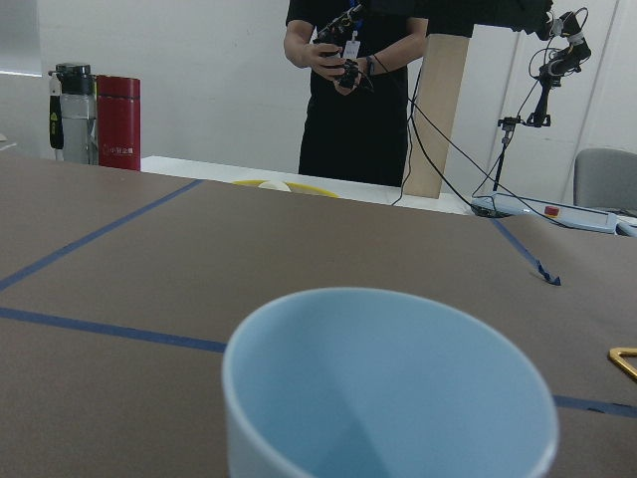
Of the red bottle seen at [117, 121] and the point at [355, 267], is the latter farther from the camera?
no
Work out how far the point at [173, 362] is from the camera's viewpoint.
24.5 centimetres
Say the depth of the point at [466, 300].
36.3 centimetres
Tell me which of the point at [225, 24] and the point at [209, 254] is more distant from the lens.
the point at [225, 24]
